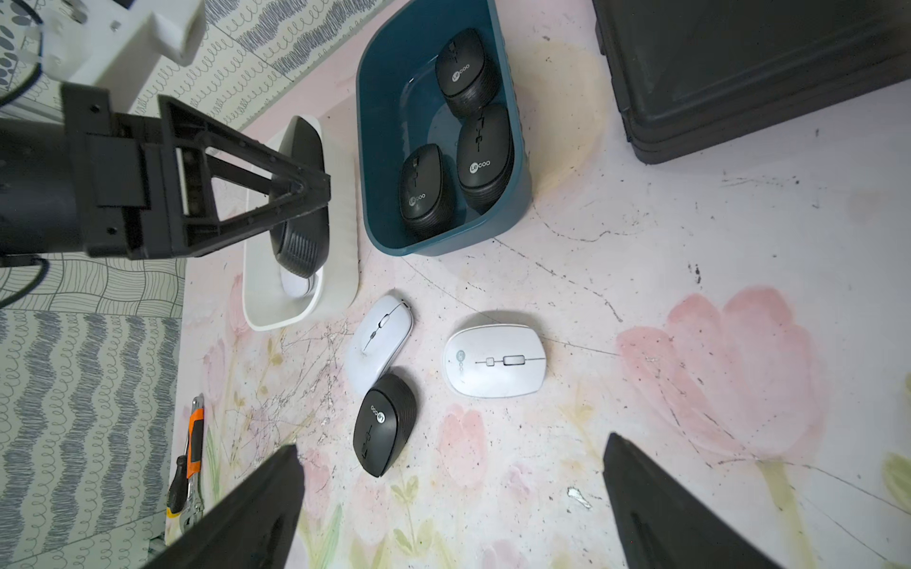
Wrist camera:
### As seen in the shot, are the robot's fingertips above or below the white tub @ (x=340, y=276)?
Below.

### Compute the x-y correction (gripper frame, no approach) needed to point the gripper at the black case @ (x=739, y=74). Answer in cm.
Right: 15.5 cm; up: 10.3 cm.

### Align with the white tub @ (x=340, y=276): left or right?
Left.

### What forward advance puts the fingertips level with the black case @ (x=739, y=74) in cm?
13.9 cm.

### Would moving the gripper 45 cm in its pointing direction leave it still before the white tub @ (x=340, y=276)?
No.

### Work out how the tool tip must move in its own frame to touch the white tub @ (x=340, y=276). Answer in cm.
Left: 12.8 cm; down: 7.2 cm; forward: 26.4 cm.

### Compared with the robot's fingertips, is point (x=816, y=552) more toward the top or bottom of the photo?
Bottom.

